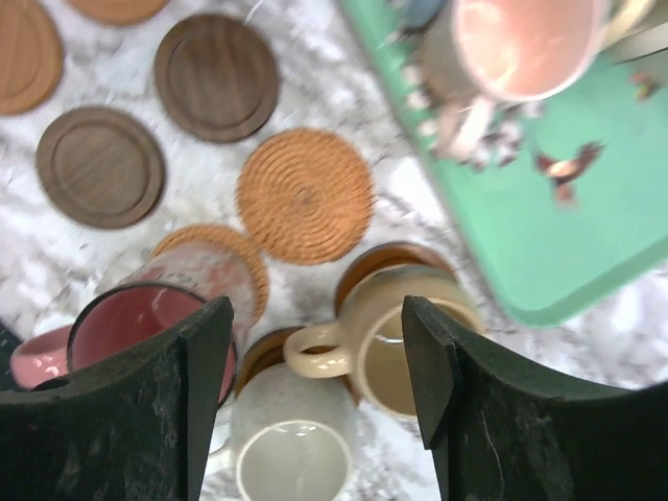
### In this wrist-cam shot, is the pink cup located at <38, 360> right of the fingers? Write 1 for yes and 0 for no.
0

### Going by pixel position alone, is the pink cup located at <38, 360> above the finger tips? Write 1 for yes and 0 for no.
0.

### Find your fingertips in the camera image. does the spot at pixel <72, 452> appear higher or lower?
In the camera image, the spot at pixel <72, 452> appears lower than the fingertips.

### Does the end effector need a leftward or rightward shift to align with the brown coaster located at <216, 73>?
Left, that's it.

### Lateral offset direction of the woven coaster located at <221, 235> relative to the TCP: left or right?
Hmm, left.

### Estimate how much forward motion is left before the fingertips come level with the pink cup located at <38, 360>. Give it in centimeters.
About 1.7 cm, forward only.

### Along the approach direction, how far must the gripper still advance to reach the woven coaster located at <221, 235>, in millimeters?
137 mm more.

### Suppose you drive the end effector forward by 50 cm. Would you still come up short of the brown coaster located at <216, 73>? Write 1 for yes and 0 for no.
0

